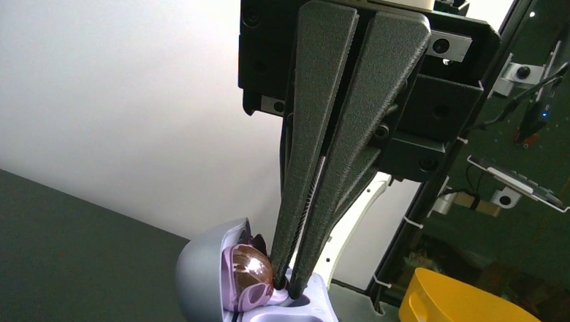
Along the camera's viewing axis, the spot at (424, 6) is 11 cm out.
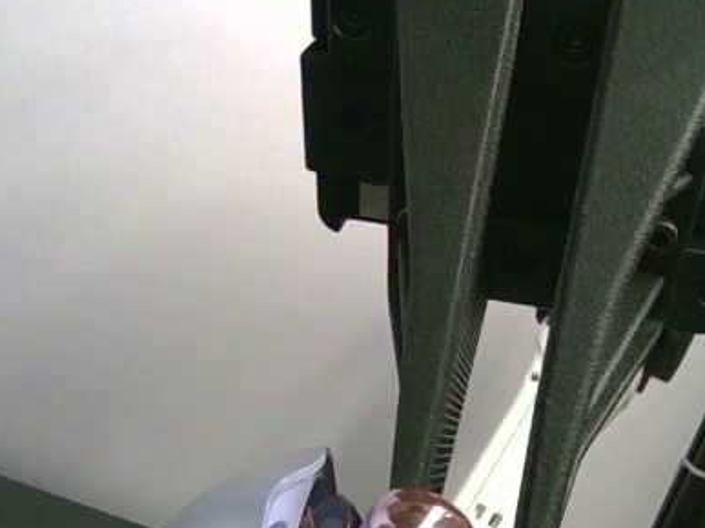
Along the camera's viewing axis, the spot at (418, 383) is 12 cm out.
